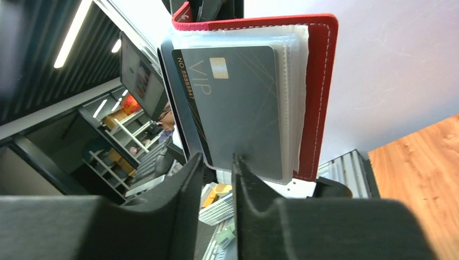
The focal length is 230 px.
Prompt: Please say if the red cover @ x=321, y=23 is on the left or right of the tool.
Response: right

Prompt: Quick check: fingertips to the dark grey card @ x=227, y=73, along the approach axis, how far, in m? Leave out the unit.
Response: 0.018

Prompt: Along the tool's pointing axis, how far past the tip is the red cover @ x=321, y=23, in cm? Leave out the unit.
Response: 1.7

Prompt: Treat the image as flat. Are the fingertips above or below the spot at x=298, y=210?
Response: Above

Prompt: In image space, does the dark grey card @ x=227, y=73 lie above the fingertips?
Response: Yes

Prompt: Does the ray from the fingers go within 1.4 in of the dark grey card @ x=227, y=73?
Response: No

